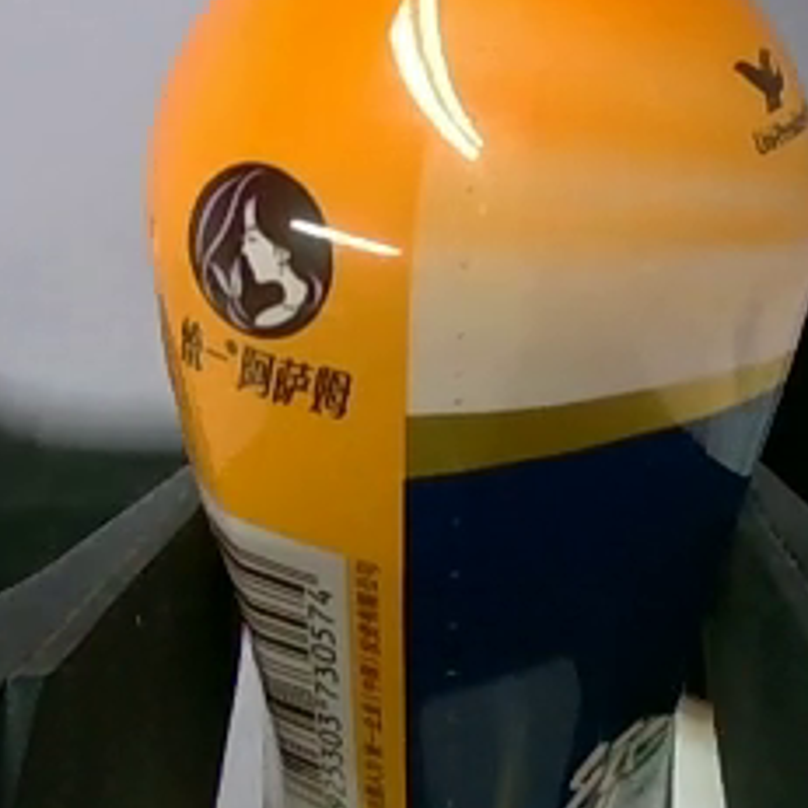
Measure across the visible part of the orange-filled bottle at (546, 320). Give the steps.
Physical size ≈ 5.0 cm
Edge pixels: (162, 320), (799, 320)
Apparent size = 799 - 162 = 637 px
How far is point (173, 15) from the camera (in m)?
0.591
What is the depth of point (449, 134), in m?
0.095
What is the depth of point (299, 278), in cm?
9.8
